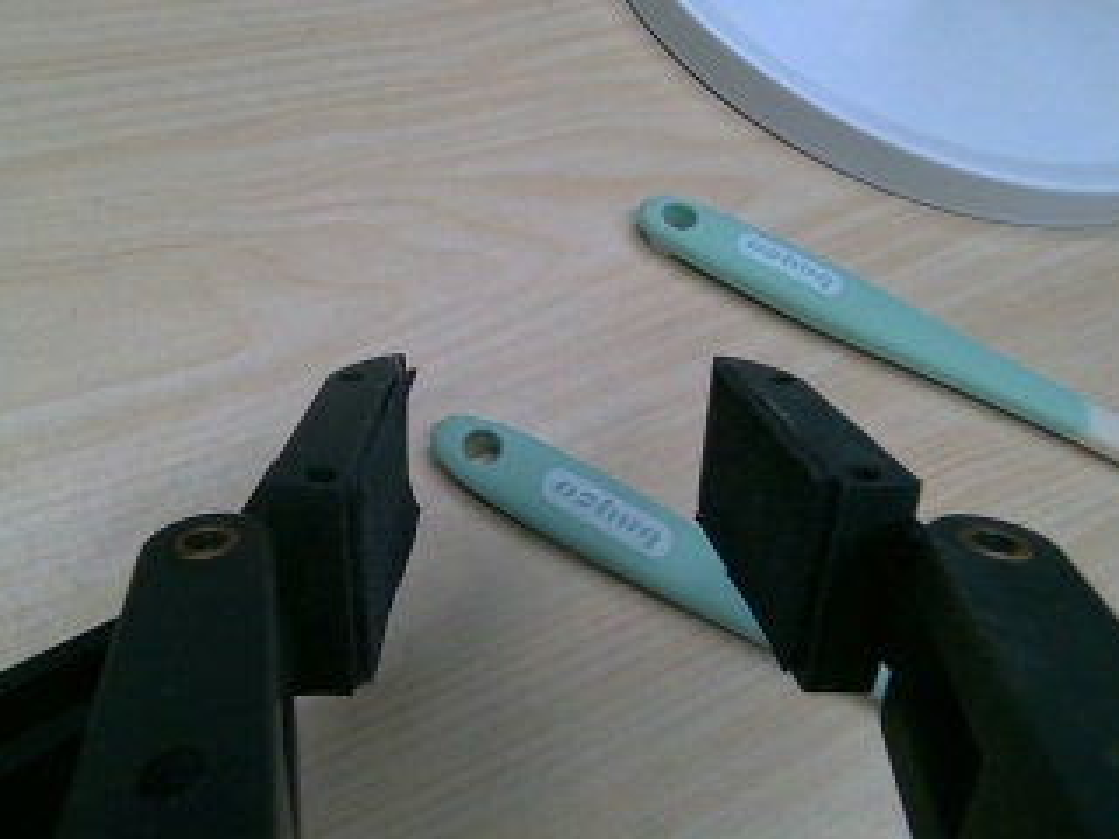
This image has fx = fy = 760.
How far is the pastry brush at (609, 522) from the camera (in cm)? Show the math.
Actual size ≈ 1.4 cm
Edges: (591, 557), (629, 487)
Size in pixels = sqrt((629 - 591)^2 + (557 - 487)^2) = 80 px
Depth = focal length * actual size / size in pixels = 760 * 1.4 / 80 = 13.3 cm
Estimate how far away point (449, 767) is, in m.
0.12
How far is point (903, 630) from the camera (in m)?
0.08
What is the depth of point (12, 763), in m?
0.06
